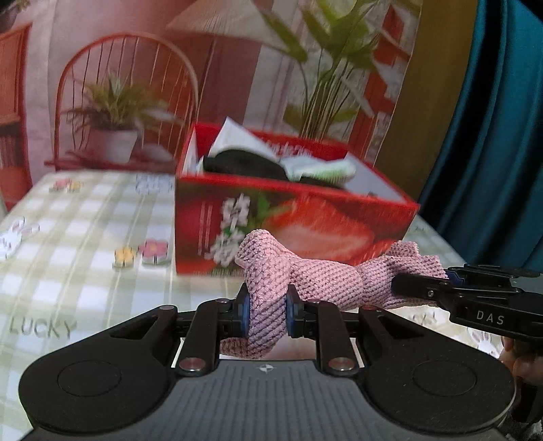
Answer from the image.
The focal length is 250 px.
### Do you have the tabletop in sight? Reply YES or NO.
YES.

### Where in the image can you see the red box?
[295, 231]

